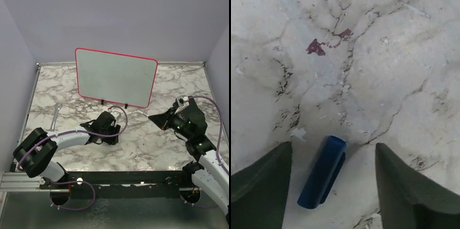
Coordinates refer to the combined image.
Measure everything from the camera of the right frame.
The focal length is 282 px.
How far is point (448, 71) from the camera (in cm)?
16.7
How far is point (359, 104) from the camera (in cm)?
15.7
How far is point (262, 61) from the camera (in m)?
0.137
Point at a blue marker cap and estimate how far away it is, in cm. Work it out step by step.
Position in the image: (322, 172)
Opposite edges: (308, 208), (339, 139)
Span in the image = √((339 − 308)² + (208 − 139)²) = 76 px
True span ≈ 4.3 cm
Distance from the camera = focal length × true span ÷ span in the image = 282 × 4.3 ÷ 76 = 16.0 cm
